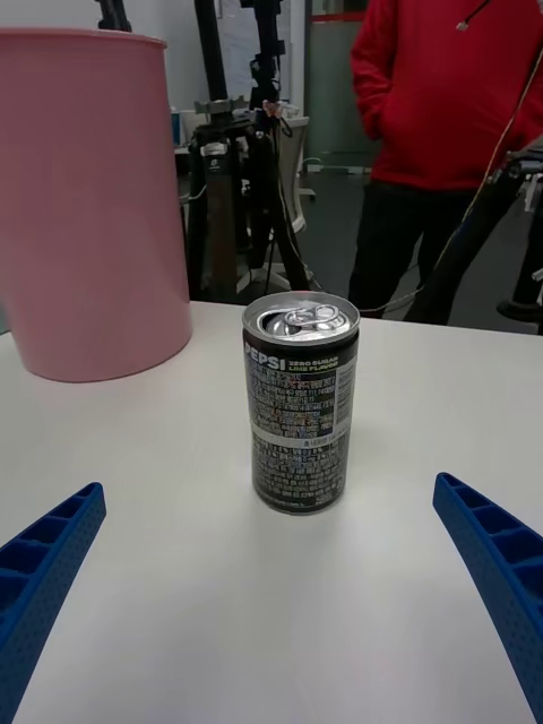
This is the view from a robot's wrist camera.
Question: Estimate the distance between the camera and the can at (300, 419). I need it in mm.
Answer: 195 mm

Question: Estimate the true distance between the point at (50, 132) and the can at (300, 419). I need it in mm.
Answer: 217 mm

Question: Are the camera and the pink bin at (91, 205) less than 220 mm apart?
Answer: no

Question: how far behind the point at (519, 465), depth-wise, is the point at (20, 275)? I need it in mm.
Answer: 43 mm

Question: Of the point at (50, 132) and the point at (407, 668), which has the smaller depth?
Answer: the point at (407, 668)

Question: If I'm looking through this camera, how far away is the point at (60, 177)? I need it in mm.
Answer: 264 mm

